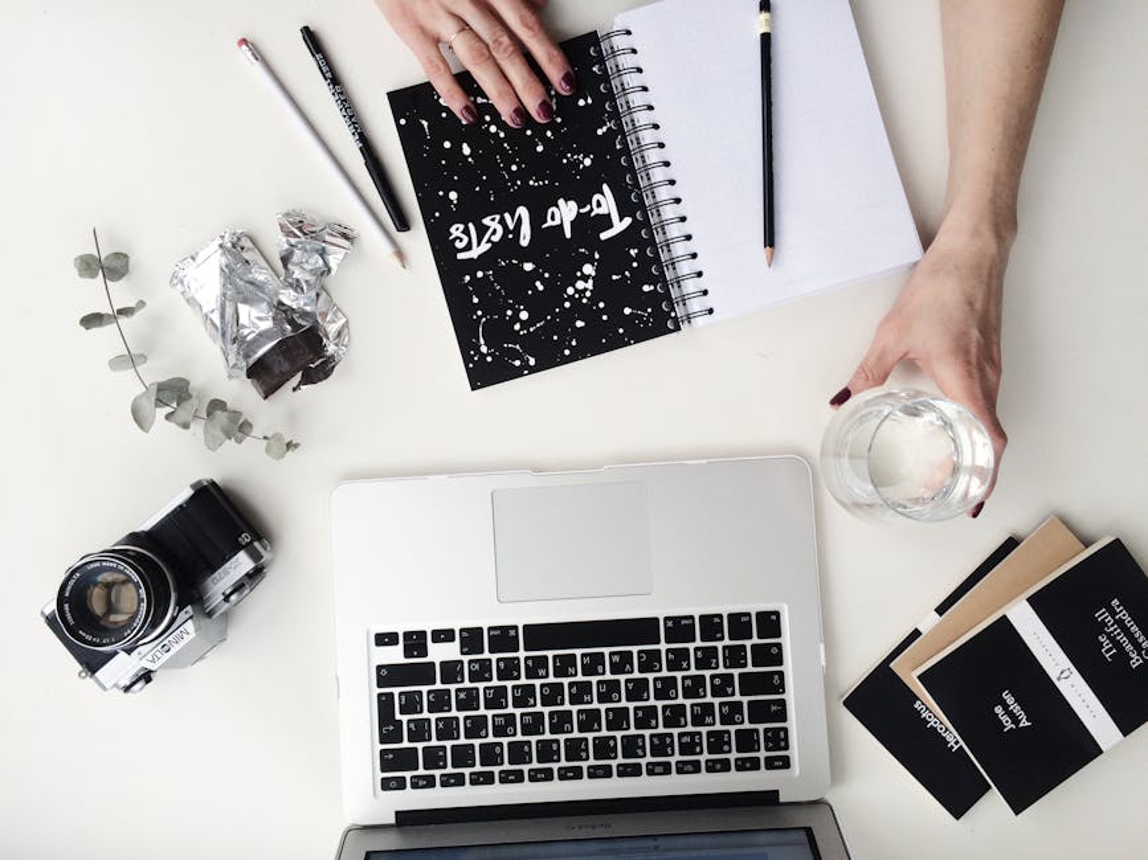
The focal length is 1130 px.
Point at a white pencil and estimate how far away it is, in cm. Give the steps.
Position in the image: (319, 144)
Edges: (242, 39), (404, 266)
Apparent size = sqrt((404 - 242)^2 + (266 - 39)^2) = 279 px
Real size ≈ 18.9 cm
Depth = focal length * real size / apparent size = 1130 * 18.9 / 279 = 76.5 cm
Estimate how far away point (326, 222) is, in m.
0.77
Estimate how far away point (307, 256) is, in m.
0.77
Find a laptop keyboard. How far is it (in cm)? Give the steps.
Position in the image: (583, 700)
Edges: (376, 712), (785, 688)
Apparent size = sqrt((785 - 376)^2 + (712 - 688)^2) = 410 px
Real size ≈ 26.9 cm
Depth = focal length * real size / apparent size = 1130 * 26.9 / 410 = 74.1 cm
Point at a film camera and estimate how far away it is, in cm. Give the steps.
Position in the image: (158, 592)
Edges: (76, 658), (245, 520)
Apparent size = sqrt((245 - 76)^2 + (658 - 520)^2) = 218 px
Real size ≈ 14.0 cm
Depth = focal length * real size / apparent size = 1130 * 14.0 / 218 = 72.6 cm
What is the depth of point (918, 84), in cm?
77.4
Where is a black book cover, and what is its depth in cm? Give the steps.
Position in the image: (536, 226)
Edges: (468, 73), (581, 356)
Apparent size = sqrt((581 - 468)^2 + (356 - 73)^2) = 305 px
Real size ≈ 20.6 cm
Depth = focal length * real size / apparent size = 1130 * 20.6 / 305 = 76.3 cm
